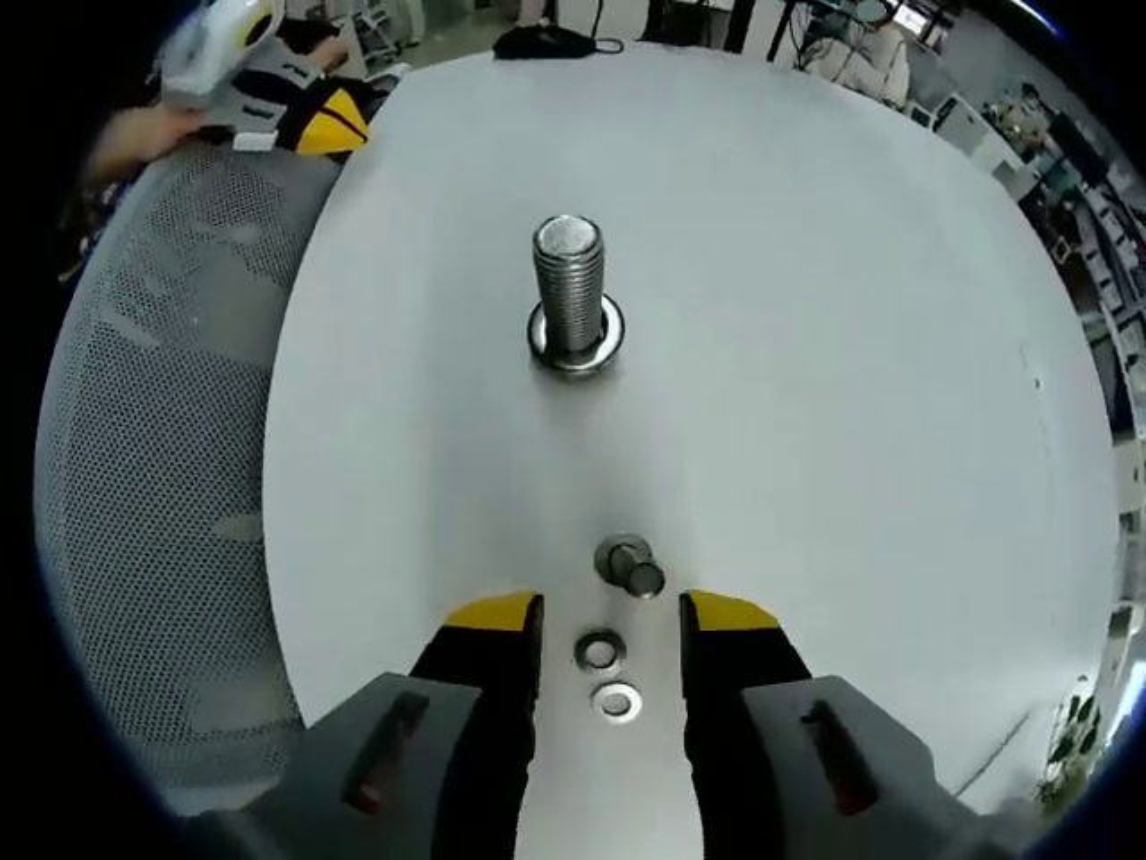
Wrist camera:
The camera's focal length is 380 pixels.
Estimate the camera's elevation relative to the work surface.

around 5 inches

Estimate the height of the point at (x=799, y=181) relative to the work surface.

around 0 inches

